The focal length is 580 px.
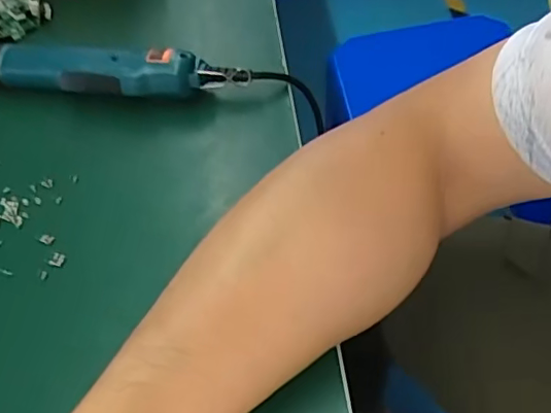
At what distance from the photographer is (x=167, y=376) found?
0.233m

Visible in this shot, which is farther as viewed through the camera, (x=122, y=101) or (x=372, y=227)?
(x=122, y=101)

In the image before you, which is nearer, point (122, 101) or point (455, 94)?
point (455, 94)

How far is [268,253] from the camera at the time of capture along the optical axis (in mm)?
264

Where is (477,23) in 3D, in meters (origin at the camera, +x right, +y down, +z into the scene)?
(0.317, -0.287, 0.887)

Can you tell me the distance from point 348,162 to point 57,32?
0.351 meters

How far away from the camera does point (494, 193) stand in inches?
12.18

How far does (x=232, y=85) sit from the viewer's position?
16.71 inches

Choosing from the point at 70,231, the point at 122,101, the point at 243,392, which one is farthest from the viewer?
the point at 122,101

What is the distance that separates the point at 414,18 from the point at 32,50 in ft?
5.971

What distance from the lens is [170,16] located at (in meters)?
0.520

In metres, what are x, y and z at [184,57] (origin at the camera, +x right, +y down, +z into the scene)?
(-0.064, -0.106, 0.413)

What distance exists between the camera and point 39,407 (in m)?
0.329

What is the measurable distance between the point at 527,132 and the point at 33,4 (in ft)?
1.392

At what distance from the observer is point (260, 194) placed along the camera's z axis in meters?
0.286

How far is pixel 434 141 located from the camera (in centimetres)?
28.8

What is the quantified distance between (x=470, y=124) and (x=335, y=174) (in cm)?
7.3

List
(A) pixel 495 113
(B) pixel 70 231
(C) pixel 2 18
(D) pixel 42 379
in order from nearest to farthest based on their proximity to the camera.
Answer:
(A) pixel 495 113
(D) pixel 42 379
(B) pixel 70 231
(C) pixel 2 18

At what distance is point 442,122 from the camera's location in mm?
293

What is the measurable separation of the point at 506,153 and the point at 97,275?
252 millimetres

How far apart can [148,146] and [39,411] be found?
0.187 m

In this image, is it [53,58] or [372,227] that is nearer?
[372,227]

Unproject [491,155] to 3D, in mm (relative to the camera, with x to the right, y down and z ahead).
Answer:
(111, -26, 290)
